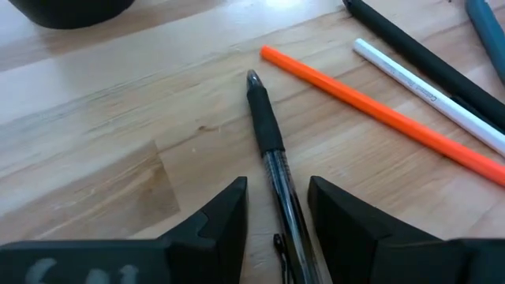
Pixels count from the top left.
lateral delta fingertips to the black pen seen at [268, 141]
left: 0.4 cm
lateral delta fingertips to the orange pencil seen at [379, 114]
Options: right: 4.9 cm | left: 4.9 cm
right: 4.9 cm
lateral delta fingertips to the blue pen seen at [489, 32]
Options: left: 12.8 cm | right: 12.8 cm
right: 12.8 cm
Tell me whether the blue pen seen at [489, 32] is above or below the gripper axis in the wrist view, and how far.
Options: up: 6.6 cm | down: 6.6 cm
up: 6.6 cm
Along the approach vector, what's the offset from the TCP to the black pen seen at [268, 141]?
0.8 cm
